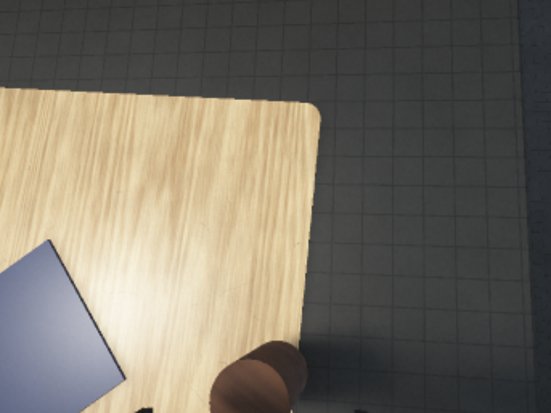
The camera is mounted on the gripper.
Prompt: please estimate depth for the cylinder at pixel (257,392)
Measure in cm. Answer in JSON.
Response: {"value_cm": 18.7}

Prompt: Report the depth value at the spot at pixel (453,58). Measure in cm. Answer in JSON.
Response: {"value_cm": 26.0}

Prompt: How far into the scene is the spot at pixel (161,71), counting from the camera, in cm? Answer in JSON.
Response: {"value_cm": 28.7}

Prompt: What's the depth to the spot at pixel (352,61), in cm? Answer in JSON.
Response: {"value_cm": 26.9}

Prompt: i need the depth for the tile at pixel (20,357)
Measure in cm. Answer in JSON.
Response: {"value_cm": 27.0}

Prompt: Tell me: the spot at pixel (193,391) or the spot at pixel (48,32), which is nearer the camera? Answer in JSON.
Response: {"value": "spot at pixel (193,391)"}

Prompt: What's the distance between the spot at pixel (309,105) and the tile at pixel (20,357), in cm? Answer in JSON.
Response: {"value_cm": 20.2}

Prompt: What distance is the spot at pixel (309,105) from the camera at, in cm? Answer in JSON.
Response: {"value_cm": 26.7}

